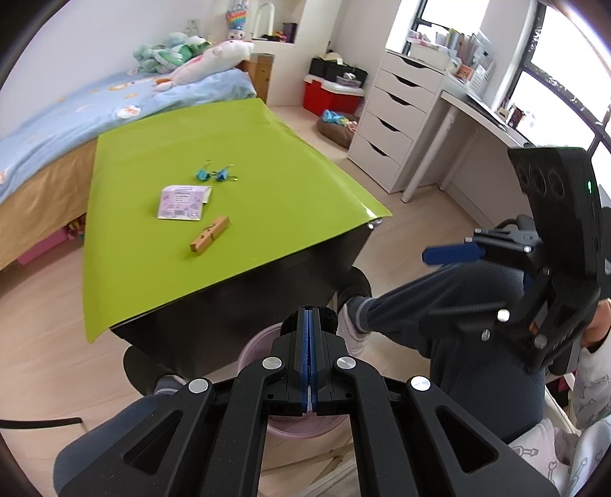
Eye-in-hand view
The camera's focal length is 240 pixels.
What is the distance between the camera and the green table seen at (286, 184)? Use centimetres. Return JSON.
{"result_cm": 36}
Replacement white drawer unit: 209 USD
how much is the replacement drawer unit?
209 USD
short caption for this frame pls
Bedroom with a green-topped table
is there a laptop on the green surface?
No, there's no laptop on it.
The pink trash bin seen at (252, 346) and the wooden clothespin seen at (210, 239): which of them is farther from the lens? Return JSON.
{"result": "pink trash bin"}
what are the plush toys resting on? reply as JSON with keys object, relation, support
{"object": "plush toys", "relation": "on", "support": "bed"}
